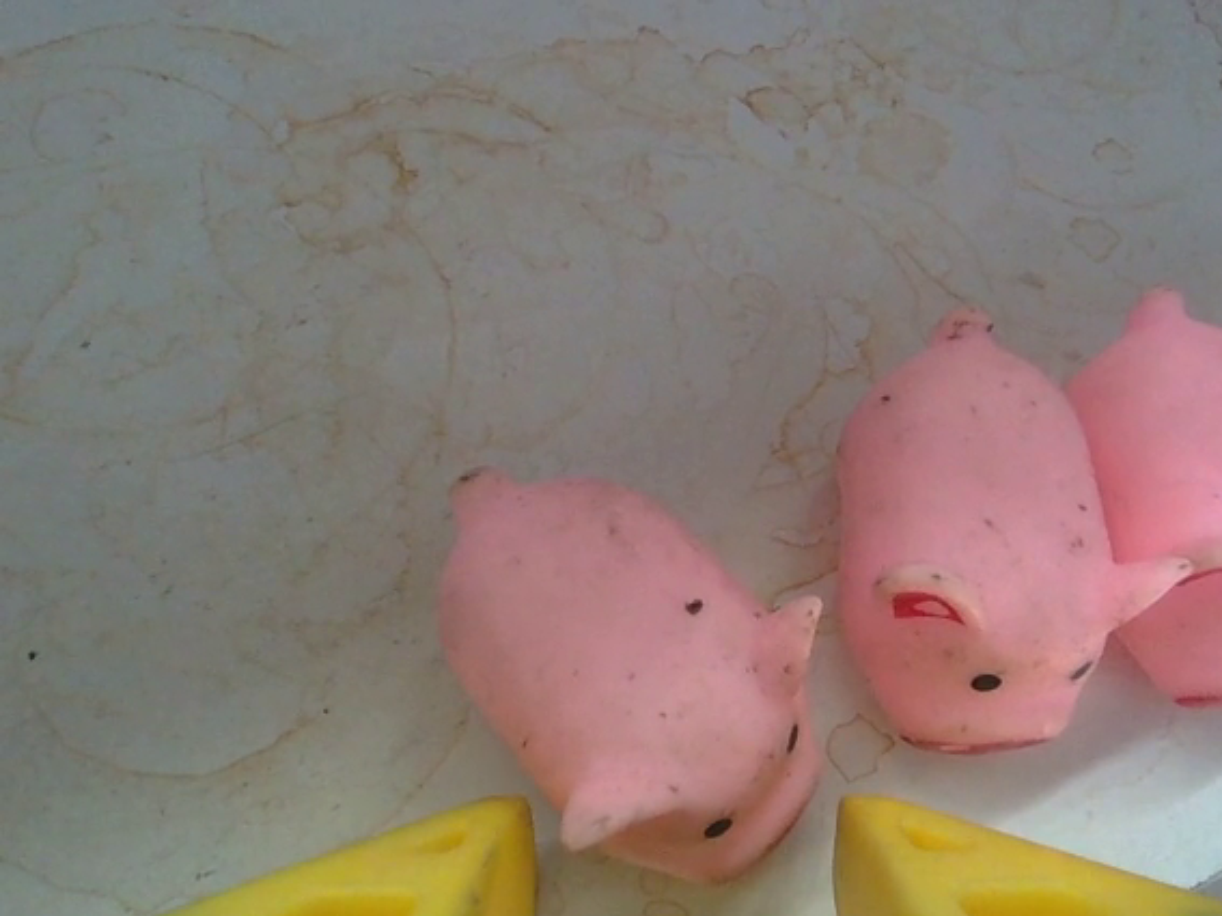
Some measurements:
In reality, the pig is 4 centimeters wide.
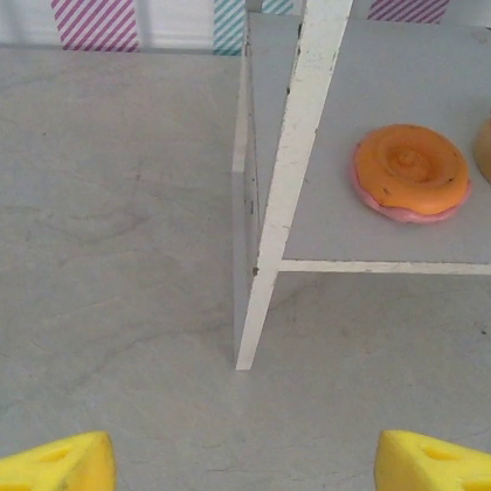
In reality, the orange disc is 6 centimeters wide.
